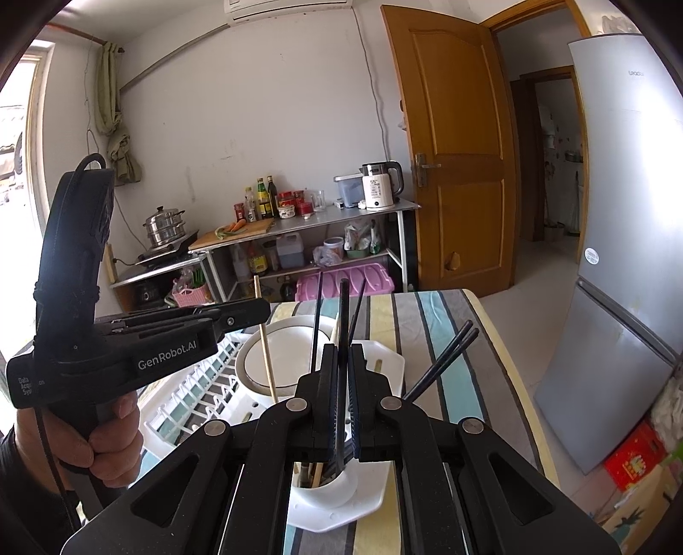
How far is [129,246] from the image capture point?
4.511ft

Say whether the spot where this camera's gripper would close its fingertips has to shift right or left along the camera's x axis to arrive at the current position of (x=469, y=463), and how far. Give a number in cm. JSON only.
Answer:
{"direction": "right", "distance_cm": 3.3}

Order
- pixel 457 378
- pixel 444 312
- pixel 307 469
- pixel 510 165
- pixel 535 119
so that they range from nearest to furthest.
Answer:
1. pixel 307 469
2. pixel 457 378
3. pixel 444 312
4. pixel 510 165
5. pixel 535 119

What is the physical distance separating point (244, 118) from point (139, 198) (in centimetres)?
93.8

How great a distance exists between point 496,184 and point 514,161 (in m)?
0.24

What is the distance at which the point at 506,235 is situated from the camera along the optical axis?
1.51 metres

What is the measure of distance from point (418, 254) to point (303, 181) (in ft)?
2.75

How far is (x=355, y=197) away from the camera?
1435 millimetres

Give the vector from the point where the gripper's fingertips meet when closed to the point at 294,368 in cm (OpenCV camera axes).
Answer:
(-6.2, 7.3, 20.8)

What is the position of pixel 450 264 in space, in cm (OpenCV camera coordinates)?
(69.6, -13.8, 154.6)

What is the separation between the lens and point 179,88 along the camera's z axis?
3.711 feet

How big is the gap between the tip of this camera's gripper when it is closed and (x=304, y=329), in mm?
245

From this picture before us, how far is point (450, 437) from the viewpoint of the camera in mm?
65

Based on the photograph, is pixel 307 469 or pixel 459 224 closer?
pixel 307 469

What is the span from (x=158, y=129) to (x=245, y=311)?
191.6cm

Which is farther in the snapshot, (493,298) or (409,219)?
(493,298)

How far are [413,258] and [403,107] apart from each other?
0.88 meters

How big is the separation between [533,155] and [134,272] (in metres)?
3.75

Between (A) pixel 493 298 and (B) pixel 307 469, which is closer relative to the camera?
(B) pixel 307 469

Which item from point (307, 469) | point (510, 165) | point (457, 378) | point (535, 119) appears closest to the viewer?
point (307, 469)

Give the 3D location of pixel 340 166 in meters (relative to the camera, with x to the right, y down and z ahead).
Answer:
(0.005, -0.756, 1.536)

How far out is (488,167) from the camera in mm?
1288

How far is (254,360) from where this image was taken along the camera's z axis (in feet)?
1.08

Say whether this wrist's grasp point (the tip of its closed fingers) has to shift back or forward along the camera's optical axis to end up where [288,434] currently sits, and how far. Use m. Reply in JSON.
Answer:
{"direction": "back", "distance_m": 0.063}

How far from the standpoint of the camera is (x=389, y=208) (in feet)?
4.05

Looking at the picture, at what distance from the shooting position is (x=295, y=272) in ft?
5.27

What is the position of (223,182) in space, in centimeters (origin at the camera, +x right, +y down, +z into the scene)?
(-74.3, -67.0, 148.0)
